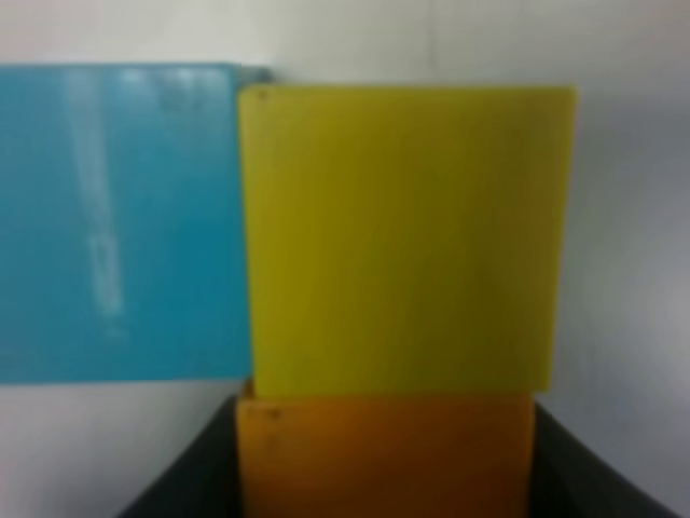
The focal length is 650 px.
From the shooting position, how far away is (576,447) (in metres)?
0.108

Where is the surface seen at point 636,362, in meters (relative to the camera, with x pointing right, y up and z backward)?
(0.057, -0.020, -0.131)

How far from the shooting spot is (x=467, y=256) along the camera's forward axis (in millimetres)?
93

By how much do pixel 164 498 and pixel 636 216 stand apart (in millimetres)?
95

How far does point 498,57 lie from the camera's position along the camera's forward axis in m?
0.114

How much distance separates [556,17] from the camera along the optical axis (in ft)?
0.370

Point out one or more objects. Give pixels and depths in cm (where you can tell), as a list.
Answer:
- orange cube [386, 431]: 10.1 cm
- yellow cube [404, 237]: 9.2 cm
- blue cube [120, 215]

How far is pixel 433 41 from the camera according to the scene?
11.3 centimetres

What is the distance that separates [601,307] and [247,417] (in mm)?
71

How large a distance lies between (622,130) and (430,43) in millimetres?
38

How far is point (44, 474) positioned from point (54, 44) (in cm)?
8.6

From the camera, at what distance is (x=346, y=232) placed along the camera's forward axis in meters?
0.091

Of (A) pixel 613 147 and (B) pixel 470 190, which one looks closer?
(B) pixel 470 190

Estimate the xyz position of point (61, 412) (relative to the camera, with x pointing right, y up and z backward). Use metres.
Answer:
(-0.058, -0.031, -0.135)

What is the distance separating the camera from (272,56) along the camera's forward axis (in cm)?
11.6

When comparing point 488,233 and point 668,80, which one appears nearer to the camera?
point 488,233

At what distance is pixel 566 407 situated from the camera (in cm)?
13.5
